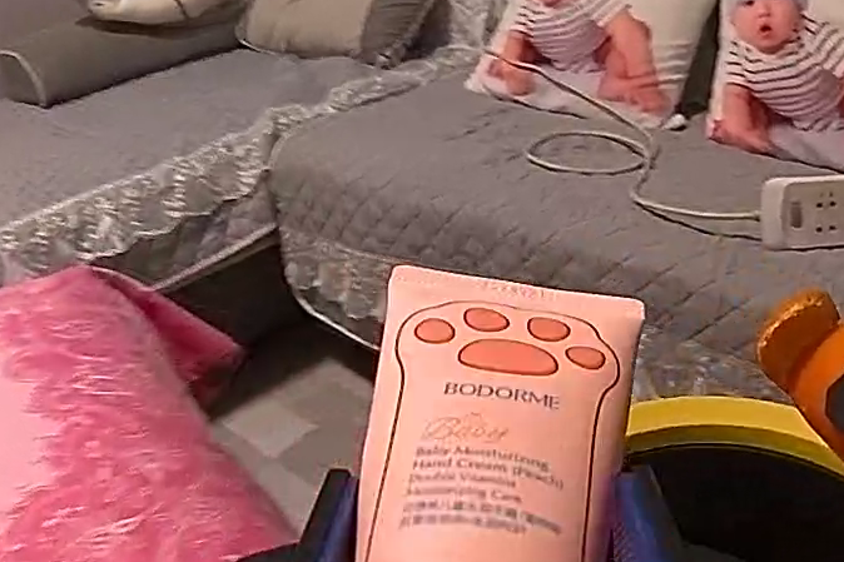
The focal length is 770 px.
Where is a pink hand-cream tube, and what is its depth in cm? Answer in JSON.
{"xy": [504, 389], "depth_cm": 12.5}
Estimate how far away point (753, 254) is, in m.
0.810
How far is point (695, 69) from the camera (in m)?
1.241
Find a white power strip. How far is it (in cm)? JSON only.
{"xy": [823, 209], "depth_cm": 79.8}
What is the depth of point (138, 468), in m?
0.351
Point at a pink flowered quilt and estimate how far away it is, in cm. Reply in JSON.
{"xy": [9, 481], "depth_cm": 32.9}
